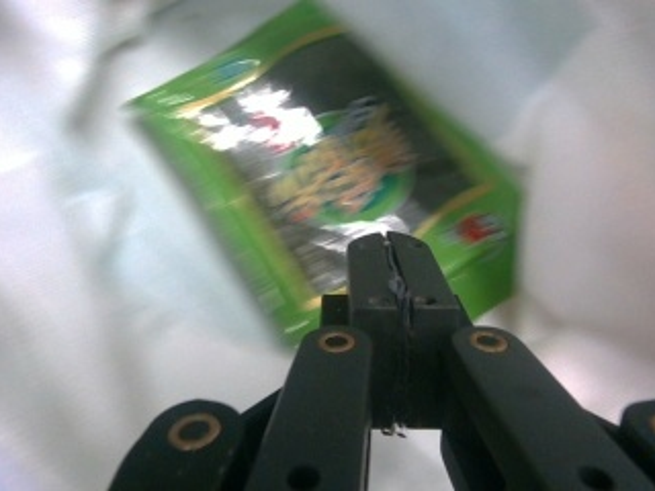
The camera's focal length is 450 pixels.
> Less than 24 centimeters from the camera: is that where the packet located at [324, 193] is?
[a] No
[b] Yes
[b] Yes
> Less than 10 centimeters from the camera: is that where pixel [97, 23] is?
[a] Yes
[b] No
[b] No
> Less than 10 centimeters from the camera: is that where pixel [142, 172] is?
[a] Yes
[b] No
[b] No
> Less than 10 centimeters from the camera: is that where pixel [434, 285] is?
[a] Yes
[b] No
[a] Yes
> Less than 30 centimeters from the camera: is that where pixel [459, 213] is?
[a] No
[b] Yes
[b] Yes
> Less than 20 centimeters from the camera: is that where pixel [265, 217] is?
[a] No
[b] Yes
[b] Yes
